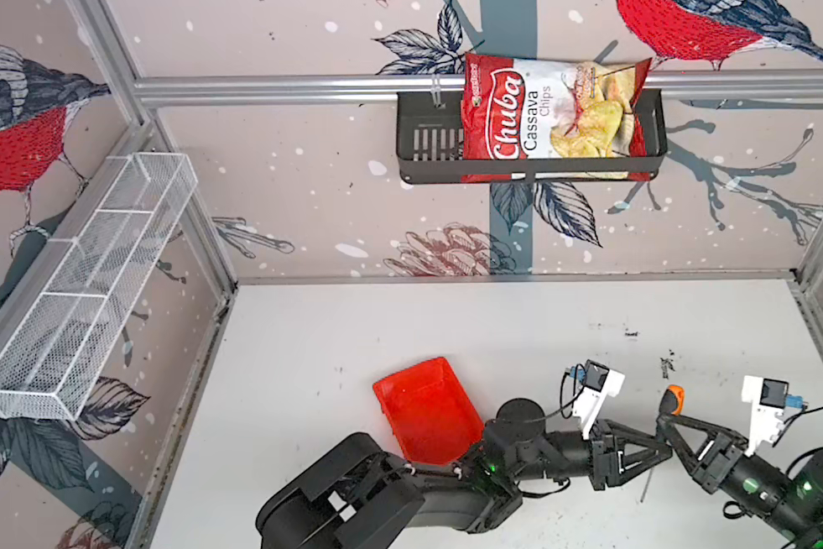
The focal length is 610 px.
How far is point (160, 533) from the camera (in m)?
0.913
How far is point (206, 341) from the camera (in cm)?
120.5
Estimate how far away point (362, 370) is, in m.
1.091
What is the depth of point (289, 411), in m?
1.044
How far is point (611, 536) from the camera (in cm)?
89.6
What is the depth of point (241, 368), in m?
1.103
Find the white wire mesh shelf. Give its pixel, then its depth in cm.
(101, 263), 82.7 cm
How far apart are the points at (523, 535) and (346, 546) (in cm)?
45.6
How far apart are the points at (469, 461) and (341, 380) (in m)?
0.416
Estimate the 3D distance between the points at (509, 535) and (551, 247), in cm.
58.4
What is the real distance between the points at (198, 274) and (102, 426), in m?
0.387
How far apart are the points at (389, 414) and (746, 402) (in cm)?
52.8
